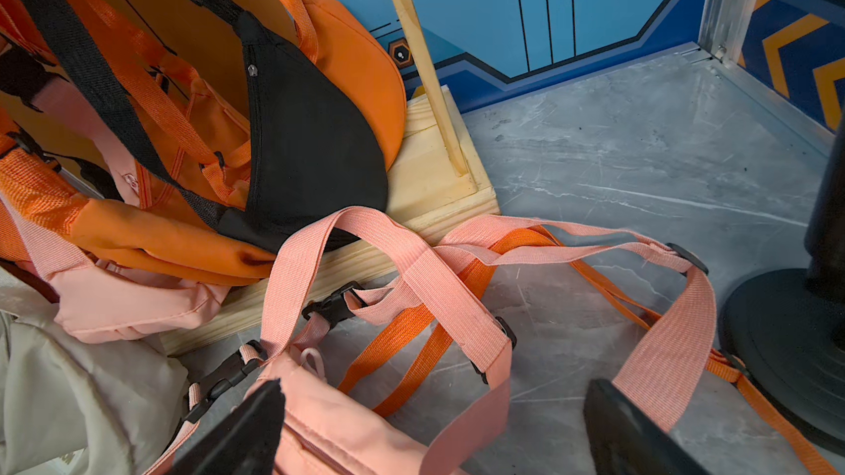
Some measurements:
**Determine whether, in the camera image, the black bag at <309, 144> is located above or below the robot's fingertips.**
The black bag at <309, 144> appears above the robot's fingertips in the camera image.

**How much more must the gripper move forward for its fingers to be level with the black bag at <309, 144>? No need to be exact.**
34 cm along the approach axis.

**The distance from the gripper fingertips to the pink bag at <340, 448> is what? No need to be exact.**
17 cm, roughly.

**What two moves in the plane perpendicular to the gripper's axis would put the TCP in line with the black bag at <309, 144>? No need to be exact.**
Shift 16 cm left and 3 cm down.

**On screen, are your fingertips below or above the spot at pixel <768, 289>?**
In the 2D image, the fingertips are below the spot at pixel <768, 289>.

